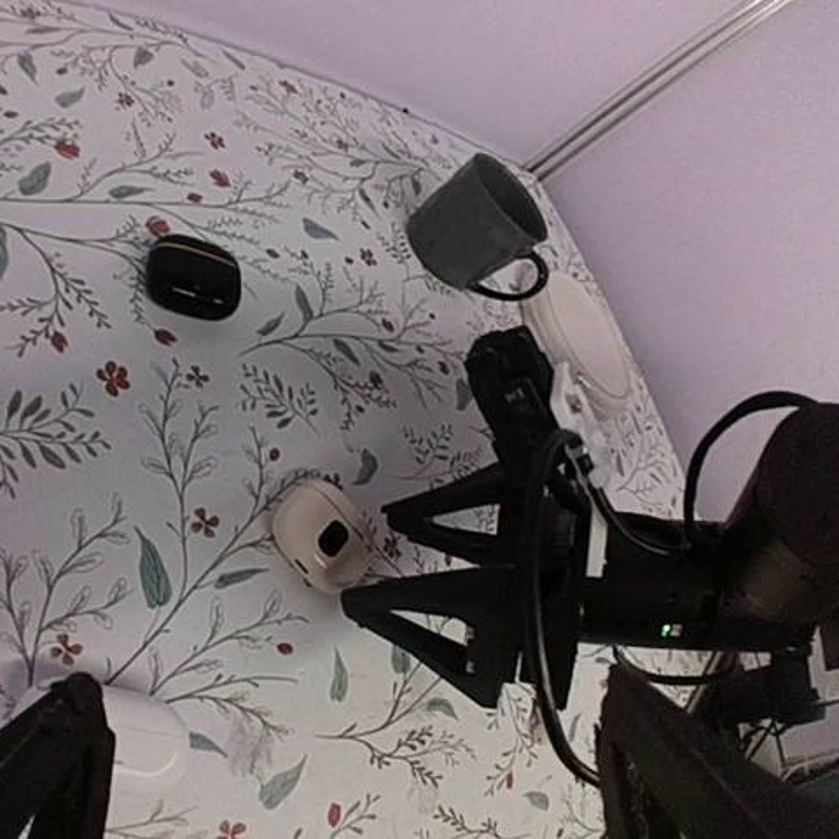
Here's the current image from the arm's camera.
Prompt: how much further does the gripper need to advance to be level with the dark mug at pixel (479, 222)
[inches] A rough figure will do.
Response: Roughly 16 in.

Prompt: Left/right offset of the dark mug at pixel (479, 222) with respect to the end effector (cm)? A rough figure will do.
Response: Right by 10 cm.

